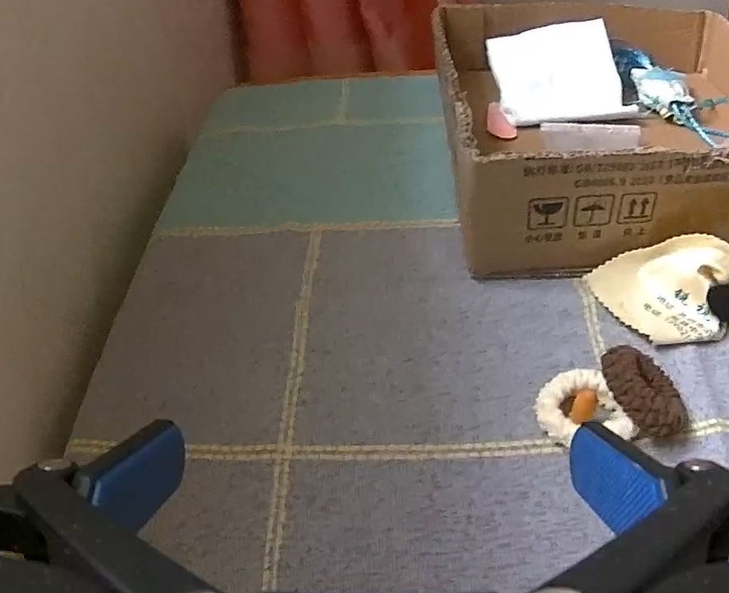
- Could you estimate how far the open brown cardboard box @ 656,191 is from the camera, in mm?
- 275 millimetres.
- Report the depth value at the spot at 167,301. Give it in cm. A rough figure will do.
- It's 33 centimetres away.
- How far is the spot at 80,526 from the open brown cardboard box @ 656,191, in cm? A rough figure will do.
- About 28 centimetres apart.
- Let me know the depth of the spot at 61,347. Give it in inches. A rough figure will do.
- Depth: 11 inches.
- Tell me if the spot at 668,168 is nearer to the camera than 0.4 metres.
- yep
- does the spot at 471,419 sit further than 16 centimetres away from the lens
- yep
